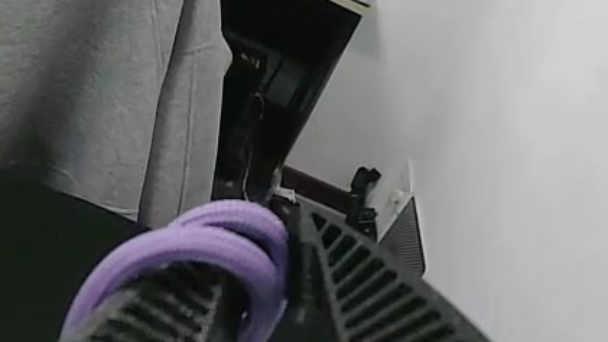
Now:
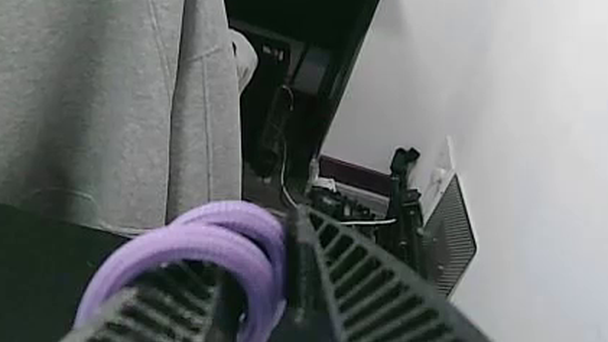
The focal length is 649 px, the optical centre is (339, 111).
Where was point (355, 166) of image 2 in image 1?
[317, 180]
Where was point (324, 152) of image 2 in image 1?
[288, 163]
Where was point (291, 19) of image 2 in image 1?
[271, 30]
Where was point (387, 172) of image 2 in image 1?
[347, 189]
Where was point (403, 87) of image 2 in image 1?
[372, 108]
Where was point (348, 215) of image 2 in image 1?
hidden
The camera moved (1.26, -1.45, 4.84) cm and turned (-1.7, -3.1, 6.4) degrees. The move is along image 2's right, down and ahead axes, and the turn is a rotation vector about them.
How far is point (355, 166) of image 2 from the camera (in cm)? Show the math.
Same point in image 1: (317, 180)
Lens distortion: small
Without the rotation = (317, 180) rotated by (1.7, 3.1, -6.4) degrees = (359, 161)
Parallax in y = 161 - 166 = -5 px, too small to triangulate
Estimated depth ~ 215.4 cm
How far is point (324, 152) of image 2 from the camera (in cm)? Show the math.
Same point in image 1: (288, 163)
Lens distortion: small
Without the rotation = (288, 163) rotated by (1.7, 3.1, -6.4) degrees = (328, 147)
Parallax in y = 147 - 152 = -5 px, too small to triangulate
Estimated depth ~ 214.5 cm
